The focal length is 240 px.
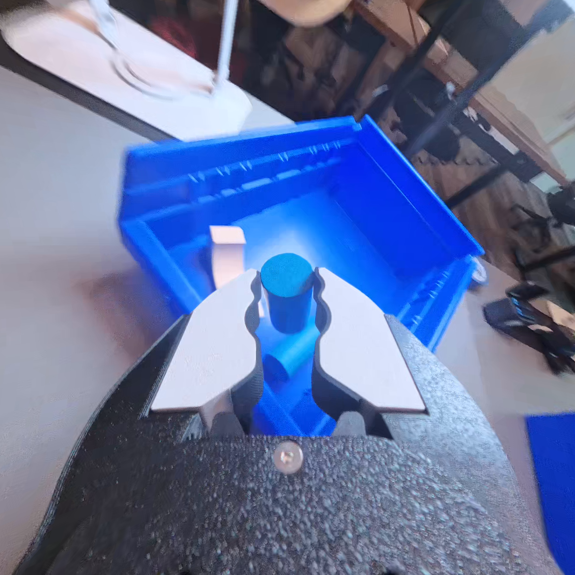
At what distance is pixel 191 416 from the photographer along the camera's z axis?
61 mm

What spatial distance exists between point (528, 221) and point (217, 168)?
166.68 inches

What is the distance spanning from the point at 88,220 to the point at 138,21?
1.999 meters

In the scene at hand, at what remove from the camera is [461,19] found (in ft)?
4.800

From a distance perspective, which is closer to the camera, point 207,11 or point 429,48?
point 429,48

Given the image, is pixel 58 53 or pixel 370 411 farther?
pixel 58 53

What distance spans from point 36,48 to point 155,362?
388mm

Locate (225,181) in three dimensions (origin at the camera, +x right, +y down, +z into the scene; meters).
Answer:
(-0.052, -0.088, 0.203)

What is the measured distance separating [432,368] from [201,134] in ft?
1.137

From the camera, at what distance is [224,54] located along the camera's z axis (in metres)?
0.285

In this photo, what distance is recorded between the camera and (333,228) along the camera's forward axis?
0.337m

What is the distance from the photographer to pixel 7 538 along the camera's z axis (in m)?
0.126

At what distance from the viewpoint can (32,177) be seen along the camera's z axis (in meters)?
0.202

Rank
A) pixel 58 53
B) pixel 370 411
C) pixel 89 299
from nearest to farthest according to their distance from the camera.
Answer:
pixel 370 411 → pixel 89 299 → pixel 58 53

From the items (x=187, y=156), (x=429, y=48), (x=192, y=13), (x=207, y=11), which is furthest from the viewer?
(x=207, y=11)

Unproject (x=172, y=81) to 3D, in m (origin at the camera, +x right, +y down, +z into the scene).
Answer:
(-0.146, -0.262, 0.309)

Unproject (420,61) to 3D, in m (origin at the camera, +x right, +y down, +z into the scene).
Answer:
(0.550, -0.932, 0.999)

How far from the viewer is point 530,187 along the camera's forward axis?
4.118 metres

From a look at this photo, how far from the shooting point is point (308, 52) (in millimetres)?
2313

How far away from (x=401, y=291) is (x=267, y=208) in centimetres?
20.3

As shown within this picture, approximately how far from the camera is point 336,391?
0.068 m

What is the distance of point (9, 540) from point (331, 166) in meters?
0.403

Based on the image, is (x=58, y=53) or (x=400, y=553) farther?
(x=58, y=53)
